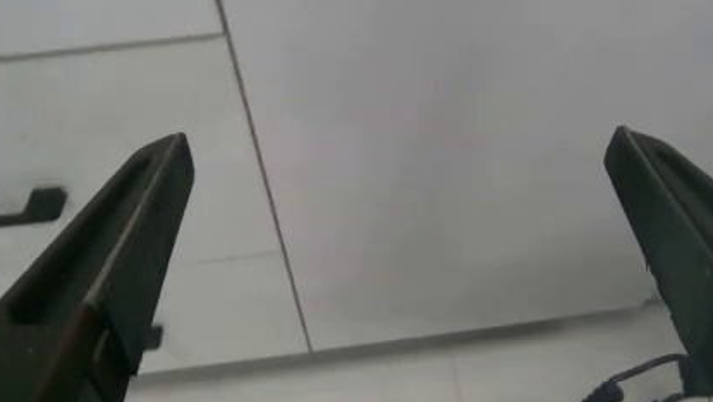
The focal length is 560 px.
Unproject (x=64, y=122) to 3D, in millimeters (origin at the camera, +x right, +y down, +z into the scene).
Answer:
(-172, -46, 332)

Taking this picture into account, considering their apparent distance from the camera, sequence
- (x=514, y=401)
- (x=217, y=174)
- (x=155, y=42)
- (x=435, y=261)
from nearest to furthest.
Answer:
(x=155, y=42), (x=217, y=174), (x=435, y=261), (x=514, y=401)

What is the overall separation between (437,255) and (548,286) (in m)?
0.16

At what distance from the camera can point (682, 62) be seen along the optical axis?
1.166 ft

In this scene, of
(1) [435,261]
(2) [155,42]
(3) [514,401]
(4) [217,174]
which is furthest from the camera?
(3) [514,401]

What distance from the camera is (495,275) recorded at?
1.836 ft

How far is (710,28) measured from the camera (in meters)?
0.34

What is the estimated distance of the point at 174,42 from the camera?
294 millimetres

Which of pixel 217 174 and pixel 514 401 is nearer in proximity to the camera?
pixel 217 174

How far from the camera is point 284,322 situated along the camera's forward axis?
0.58 meters

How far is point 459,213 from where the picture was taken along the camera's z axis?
1.511ft

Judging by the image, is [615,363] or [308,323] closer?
[308,323]

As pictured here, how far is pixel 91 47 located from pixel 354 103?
0.15m

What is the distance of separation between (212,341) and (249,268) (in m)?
0.15

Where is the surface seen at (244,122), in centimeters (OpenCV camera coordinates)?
(-6.8, -4.9, 34.6)

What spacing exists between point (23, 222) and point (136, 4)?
0.620 ft

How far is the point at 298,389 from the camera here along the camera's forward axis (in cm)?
74.1

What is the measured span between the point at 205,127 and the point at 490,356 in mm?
550

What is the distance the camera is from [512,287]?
587 millimetres

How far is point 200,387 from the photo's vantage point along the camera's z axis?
74.6 cm

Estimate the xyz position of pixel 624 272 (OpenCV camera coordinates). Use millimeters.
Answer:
(286, 75, 599)

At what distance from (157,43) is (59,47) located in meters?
0.05

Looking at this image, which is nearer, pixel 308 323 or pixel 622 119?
pixel 622 119
